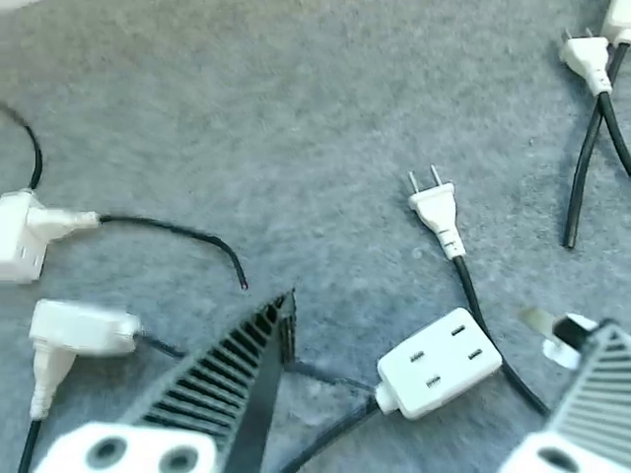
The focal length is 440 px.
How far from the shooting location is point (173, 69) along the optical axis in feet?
1.260

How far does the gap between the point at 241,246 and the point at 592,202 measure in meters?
0.210

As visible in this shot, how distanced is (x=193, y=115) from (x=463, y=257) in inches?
9.14

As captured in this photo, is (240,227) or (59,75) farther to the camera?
(59,75)

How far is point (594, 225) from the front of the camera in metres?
0.248

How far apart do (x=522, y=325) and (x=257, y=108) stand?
0.788ft

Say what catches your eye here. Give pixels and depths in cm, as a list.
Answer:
- grey mat (296, 119): 33.8 cm
- three-way socket (436, 362): 19.7 cm
- loose plug (433, 205): 26.1 cm

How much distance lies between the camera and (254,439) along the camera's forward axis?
3.73 inches

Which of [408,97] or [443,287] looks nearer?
[443,287]

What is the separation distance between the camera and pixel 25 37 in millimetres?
472

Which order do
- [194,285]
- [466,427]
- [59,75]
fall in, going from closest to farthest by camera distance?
[466,427], [194,285], [59,75]

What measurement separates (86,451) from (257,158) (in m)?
0.268

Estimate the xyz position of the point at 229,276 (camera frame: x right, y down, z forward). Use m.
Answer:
(-0.053, 0.027, 0.278)

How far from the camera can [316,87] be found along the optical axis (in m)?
0.350

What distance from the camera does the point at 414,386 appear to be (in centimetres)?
19.3

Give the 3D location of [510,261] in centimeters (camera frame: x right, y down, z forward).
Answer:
(10.8, 1.6, 24.6)

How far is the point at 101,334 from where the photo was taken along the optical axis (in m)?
0.234

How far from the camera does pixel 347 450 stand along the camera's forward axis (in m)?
0.211
